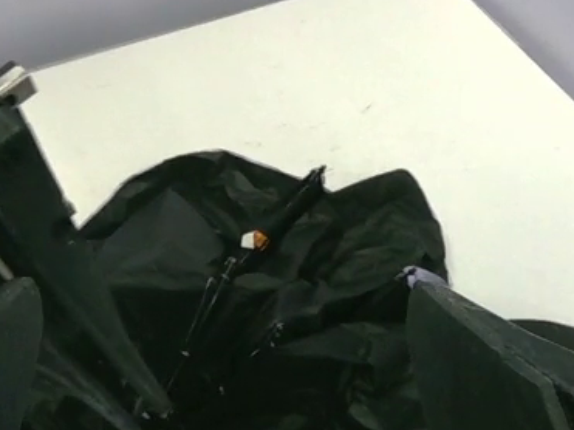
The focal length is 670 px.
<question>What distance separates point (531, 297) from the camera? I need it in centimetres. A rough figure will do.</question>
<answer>54 centimetres</answer>
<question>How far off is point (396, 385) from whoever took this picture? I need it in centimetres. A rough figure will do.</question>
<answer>47 centimetres</answer>
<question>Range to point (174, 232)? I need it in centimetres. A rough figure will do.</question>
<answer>56 centimetres</answer>
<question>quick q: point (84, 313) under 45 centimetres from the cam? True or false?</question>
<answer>True</answer>
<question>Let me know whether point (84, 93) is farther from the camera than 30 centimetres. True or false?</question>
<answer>True</answer>
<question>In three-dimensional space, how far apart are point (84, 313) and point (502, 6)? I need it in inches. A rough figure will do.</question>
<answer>26 inches</answer>
